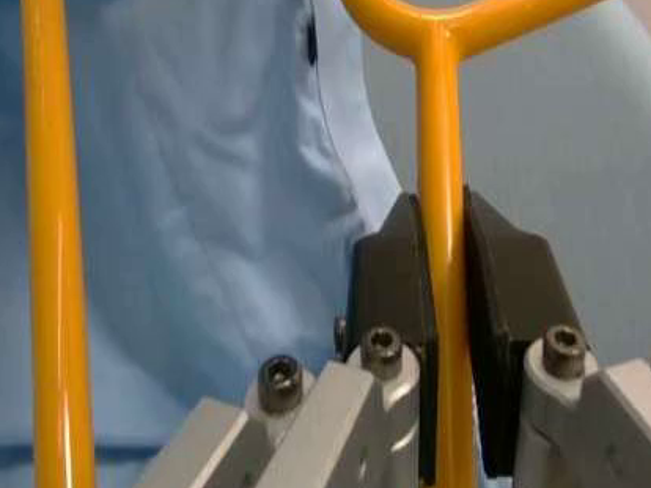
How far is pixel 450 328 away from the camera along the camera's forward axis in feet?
0.374

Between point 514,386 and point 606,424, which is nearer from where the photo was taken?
point 606,424

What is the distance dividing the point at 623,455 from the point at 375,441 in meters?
0.035

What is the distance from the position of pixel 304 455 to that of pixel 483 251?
0.057 metres

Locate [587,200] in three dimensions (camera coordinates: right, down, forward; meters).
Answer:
(0.240, -0.030, 0.440)

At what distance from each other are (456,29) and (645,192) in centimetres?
37.7

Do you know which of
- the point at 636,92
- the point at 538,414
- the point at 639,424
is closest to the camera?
the point at 639,424

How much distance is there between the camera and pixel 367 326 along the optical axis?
9.5cm

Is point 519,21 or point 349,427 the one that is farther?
point 519,21

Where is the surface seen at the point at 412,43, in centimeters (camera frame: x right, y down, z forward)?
(2.4, -4.1, 13.6)

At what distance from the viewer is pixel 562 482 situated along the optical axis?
8.3 centimetres

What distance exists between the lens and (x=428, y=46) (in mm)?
133

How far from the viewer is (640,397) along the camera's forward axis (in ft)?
0.211

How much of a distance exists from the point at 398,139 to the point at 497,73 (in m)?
0.110

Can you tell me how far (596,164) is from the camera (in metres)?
0.438

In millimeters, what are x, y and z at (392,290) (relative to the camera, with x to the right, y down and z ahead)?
(14, 7, 101)

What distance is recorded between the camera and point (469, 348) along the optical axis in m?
0.113

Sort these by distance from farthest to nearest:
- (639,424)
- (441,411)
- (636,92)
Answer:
(636,92) → (441,411) → (639,424)

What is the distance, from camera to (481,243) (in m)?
0.109

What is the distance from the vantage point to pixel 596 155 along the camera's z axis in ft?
1.439

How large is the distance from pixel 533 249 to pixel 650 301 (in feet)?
1.272

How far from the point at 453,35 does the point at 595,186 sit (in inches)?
14.59

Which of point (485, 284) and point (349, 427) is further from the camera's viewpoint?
point (485, 284)
